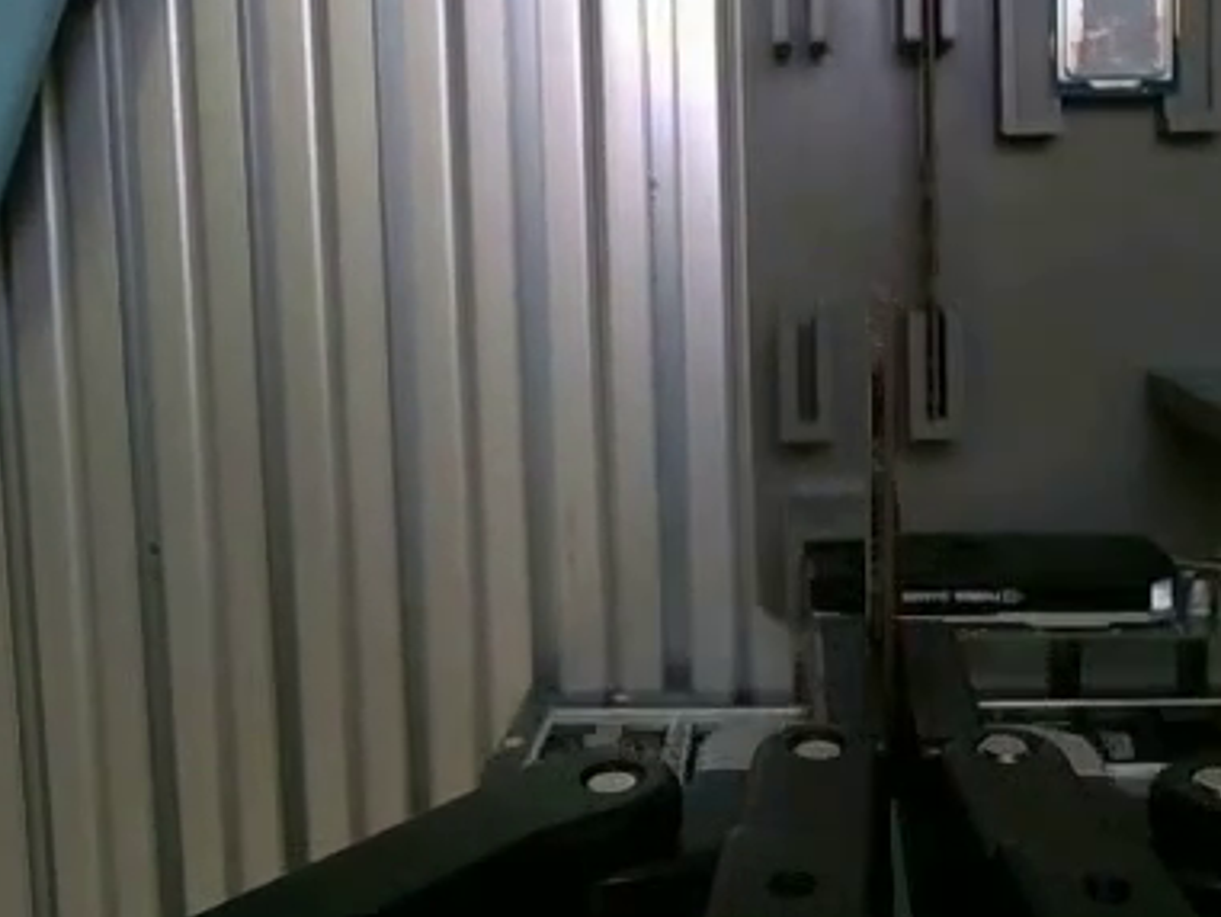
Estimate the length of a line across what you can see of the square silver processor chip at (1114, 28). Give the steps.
True size: about 3.3 cm
Opposite edges: (1055, 28), (1174, 28)
Apparent size = 1174 - 1055 = 119 px
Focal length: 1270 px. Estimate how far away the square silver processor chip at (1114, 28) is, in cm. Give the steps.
Depth = focal length * true size / apparent size = 1270 * 3.3 / 119 = 35.2 cm
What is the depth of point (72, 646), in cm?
38.2
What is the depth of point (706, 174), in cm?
37.1
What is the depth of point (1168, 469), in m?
0.372
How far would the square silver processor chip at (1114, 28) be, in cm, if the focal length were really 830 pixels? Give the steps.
Depth = focal length * true size / apparent size = 830 * 3.3 / 119 = 23.0 cm
